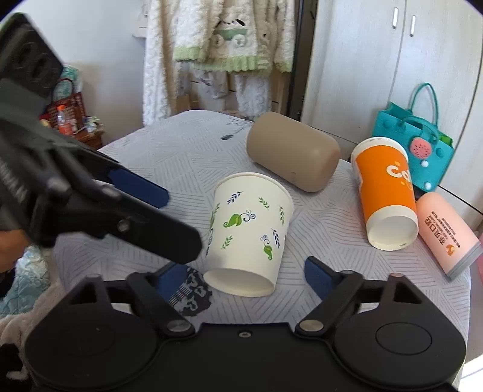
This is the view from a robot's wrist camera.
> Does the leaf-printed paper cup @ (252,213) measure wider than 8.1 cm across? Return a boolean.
false
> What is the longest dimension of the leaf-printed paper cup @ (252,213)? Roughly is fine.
around 9 cm
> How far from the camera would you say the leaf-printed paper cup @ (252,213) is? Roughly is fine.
around 15 cm
